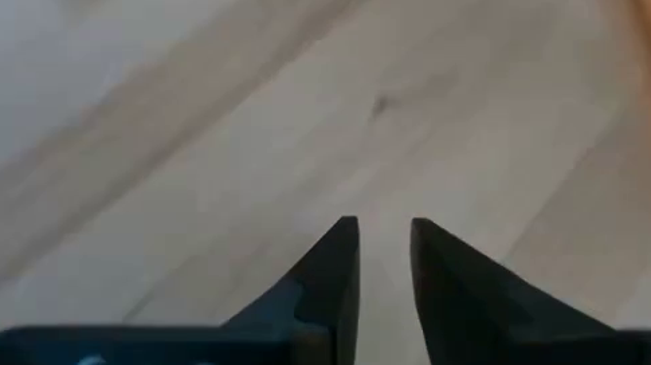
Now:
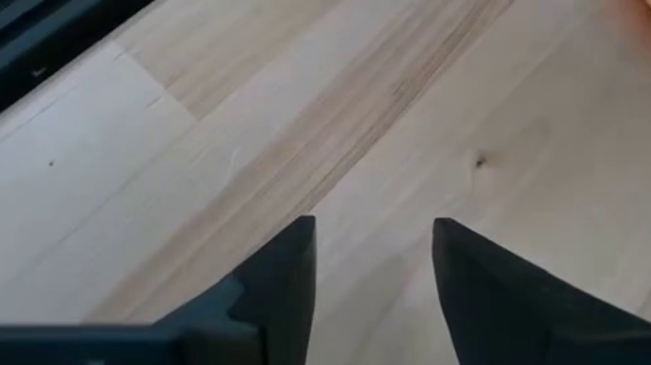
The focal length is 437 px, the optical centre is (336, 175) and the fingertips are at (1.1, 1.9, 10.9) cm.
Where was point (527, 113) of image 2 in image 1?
[434, 63]
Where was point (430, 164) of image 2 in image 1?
[330, 101]
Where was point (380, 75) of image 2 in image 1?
[285, 4]
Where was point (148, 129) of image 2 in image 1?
[10, 19]
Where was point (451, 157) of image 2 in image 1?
[354, 98]
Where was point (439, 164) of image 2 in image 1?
[342, 103]
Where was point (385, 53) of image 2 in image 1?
out of view
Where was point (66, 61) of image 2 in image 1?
out of view
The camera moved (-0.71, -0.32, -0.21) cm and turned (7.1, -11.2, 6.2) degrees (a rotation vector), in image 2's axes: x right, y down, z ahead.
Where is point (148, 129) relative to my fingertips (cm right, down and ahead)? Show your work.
Same point in image 1: (10, 19)
Lens distortion: small, but the shift is too small to rely on once the turn is undone
Depth ≈ 13.9 cm
Right of the camera = (x - centre x) · depth / focal length = (148 - 336) · 13.9 / 437 = -6.0 cm
Down from the camera = (y - centre y) · depth / focal length = (129 - 175) · 13.9 / 437 = -1.5 cm
Offset = (right, down, depth) - fingertips = (-6.0, -1.5, 13.9) - (1.1, 1.9, 10.9) = (-7.1, -3.4, 3.0) cm
Is that point where the fingertips would close? no
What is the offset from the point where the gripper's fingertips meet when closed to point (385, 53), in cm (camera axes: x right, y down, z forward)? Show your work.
Same point in image 1: out of view, so can't triangulate
Depth ≈ 15.4 cm
Right of the camera = (x - centre x) · depth / focal length = (385 - 336) · 15.4 / 437 = 1.7 cm
Down from the camera = (y - centre y) · depth / focal length = (53 - 175) · 15.4 / 437 = -4.3 cm
Offset = (right, down, depth) - fingertips = (1.7, -4.3, 15.4) - (1.1, 1.9, 10.9) = (0.6, -6.2, 4.5) cm
Is that point where the fingertips would close? no
